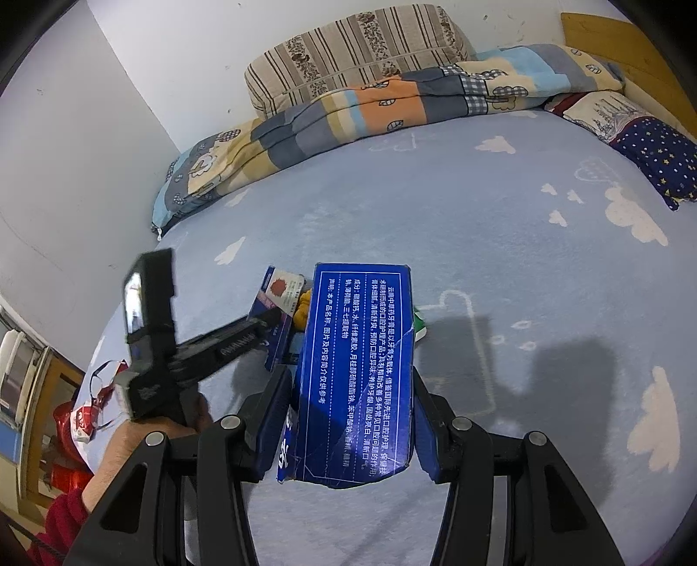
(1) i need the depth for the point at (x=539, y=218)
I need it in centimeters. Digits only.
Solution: 25.9
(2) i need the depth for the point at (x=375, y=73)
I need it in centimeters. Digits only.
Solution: 62.5
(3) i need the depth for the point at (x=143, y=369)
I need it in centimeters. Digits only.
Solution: 12.9
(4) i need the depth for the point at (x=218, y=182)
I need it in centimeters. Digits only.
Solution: 73.8
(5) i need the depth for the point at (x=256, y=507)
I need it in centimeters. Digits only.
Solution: 18.3
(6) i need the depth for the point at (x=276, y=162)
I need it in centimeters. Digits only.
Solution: 70.5
